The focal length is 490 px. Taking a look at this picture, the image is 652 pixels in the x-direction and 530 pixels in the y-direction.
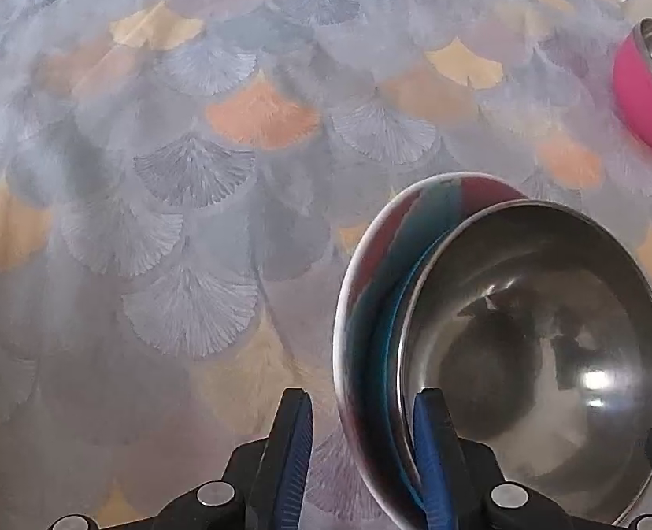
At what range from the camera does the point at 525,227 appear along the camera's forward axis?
0.502 feet

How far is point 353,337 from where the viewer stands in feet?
0.409

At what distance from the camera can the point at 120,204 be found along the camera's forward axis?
0.658 ft

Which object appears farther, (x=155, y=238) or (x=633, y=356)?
(x=155, y=238)

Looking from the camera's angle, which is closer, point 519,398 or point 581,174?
point 519,398

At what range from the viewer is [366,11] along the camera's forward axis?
284 millimetres

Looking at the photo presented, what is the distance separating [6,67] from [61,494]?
222mm

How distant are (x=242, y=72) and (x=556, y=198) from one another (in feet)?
0.628

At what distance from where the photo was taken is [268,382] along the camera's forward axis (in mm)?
187

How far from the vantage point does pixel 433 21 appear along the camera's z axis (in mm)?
296

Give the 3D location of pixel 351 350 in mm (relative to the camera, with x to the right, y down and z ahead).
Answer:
(7, 22, 124)

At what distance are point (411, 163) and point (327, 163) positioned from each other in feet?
0.146

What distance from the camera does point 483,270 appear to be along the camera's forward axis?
15.6 cm

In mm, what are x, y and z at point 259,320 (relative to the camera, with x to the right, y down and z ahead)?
(-27, 22, 196)

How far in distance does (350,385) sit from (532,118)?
0.780 feet

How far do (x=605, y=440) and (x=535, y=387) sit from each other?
37 mm

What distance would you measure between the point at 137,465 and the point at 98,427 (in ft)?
0.070

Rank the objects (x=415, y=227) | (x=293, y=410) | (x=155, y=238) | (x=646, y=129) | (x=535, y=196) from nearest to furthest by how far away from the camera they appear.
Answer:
(x=293, y=410)
(x=415, y=227)
(x=155, y=238)
(x=535, y=196)
(x=646, y=129)

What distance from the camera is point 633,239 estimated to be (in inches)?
10.37

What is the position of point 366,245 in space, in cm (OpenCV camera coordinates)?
(1.1, -0.5, 13.0)

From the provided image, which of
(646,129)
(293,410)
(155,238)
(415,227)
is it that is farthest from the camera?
(646,129)

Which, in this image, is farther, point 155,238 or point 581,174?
point 581,174

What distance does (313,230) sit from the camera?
8.52 inches
